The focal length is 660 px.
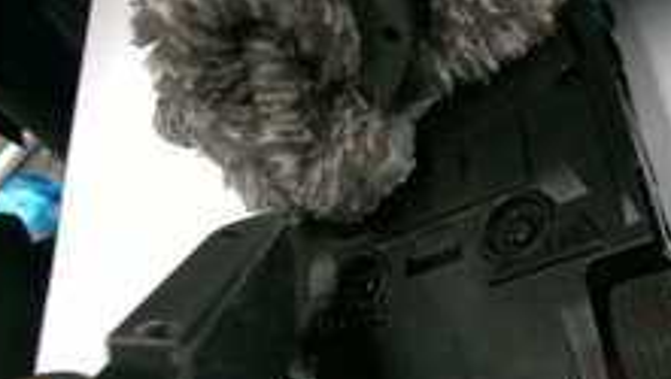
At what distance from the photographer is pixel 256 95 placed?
0.310 feet

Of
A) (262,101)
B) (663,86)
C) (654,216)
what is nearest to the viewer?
(654,216)

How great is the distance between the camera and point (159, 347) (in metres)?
0.06

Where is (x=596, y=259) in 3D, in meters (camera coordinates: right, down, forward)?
(0.031, 0.008, 0.075)

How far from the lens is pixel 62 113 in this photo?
475 millimetres

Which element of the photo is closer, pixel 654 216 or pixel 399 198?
pixel 654 216

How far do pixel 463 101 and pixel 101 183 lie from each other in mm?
130

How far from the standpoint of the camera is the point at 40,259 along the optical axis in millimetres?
327

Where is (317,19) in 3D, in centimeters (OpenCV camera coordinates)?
(-0.2, -2.3, 9.0)

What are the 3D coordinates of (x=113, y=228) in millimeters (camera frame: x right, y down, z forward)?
(-58, 11, 189)

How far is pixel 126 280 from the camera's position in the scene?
0.18 m

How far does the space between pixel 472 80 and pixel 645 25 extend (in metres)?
0.07

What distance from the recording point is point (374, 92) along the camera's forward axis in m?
0.10

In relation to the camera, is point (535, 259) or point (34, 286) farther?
point (34, 286)

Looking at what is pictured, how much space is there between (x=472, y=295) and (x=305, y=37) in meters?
0.04

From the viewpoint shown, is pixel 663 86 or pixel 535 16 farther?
pixel 663 86

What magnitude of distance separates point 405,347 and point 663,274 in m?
0.03

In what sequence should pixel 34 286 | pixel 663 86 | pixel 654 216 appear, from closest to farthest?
pixel 654 216, pixel 663 86, pixel 34 286

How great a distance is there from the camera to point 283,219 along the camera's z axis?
3.72 inches

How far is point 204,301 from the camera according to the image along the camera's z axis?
69 mm

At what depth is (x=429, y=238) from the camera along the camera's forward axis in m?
0.09
